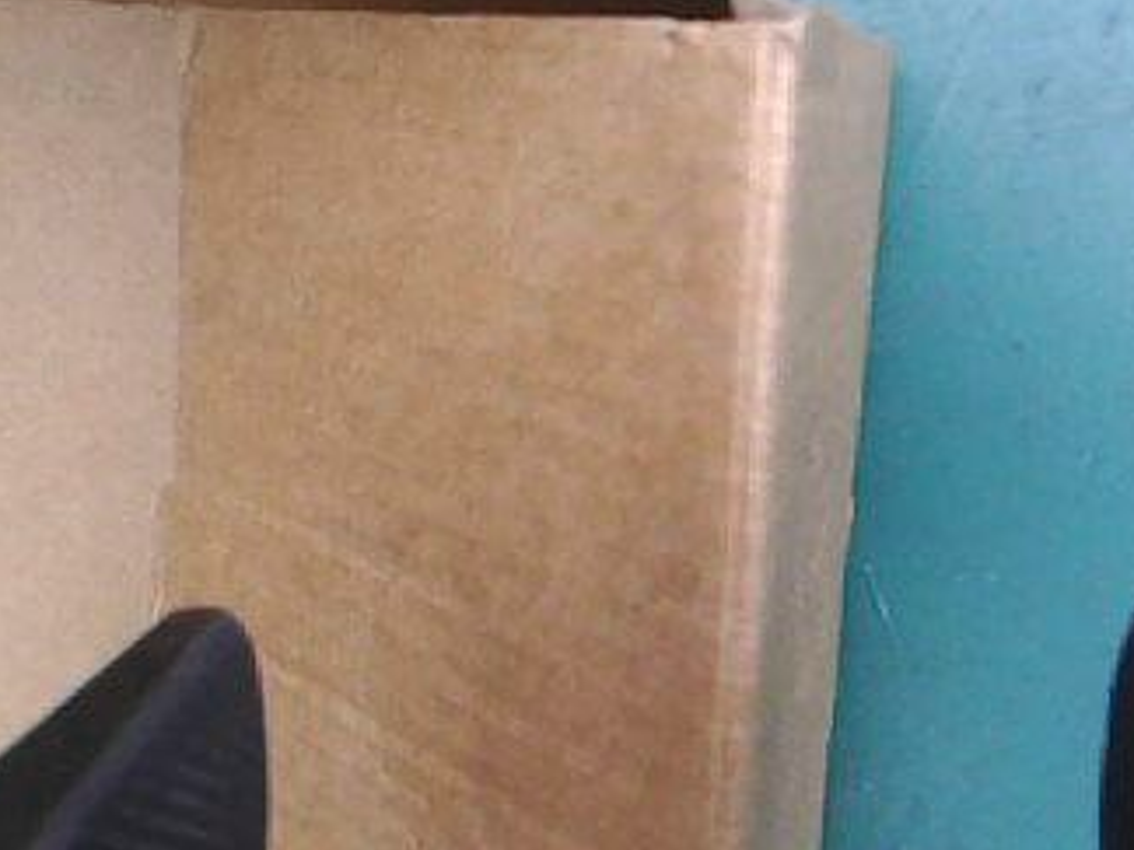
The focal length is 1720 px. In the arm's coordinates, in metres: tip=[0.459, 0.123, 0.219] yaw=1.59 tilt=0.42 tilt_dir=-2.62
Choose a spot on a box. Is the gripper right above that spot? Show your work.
Box: pixel (43, 253)
Spot straight below the gripper: (842, 506)
Error right in the image ≈ -0.127 m
Error up in the image ≈ 0.033 m
Image right, in the arm's axes = (cos(yaw), sin(yaw)) = (cos(1.59), sin(1.59)) = (-0.019, 1.000)
Image up, in the arm's axes = (-sin(yaw), cos(yaw)) = (-1.000, -0.019)
Move = error right × image right + error up × image up = -0.127 × (-0.019, 1.000) + 0.033 × (-1.000, -0.019) = (-0.031, -0.128) m
Target = tip + move = (0.459, 0.123) + (-0.031, -0.128) = (0.428, -0.005) m
Distance to move = √((-0.031)² + (-0.128)²) = 0.132 m
Lined up (within 0.02 m)? 0.132 ≥ 0.02, so no
